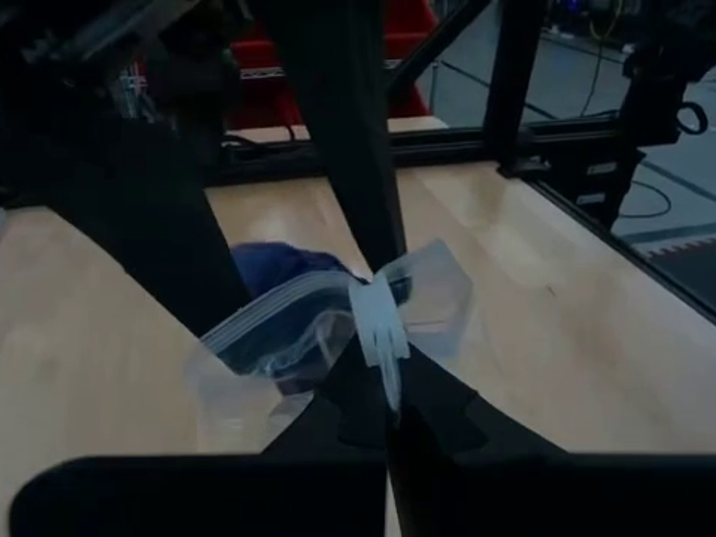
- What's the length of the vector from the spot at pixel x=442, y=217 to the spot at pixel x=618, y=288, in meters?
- approx 0.171 meters
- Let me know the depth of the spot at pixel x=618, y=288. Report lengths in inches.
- I'd estimate 15.6 inches.
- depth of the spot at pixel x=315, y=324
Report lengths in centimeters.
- 10.8 centimeters.
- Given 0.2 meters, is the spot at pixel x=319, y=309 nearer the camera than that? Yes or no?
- yes
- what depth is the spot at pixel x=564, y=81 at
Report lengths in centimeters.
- Its depth is about 370.5 centimeters.
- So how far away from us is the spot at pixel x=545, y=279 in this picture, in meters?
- Roughly 0.404 meters from the viewpoint.
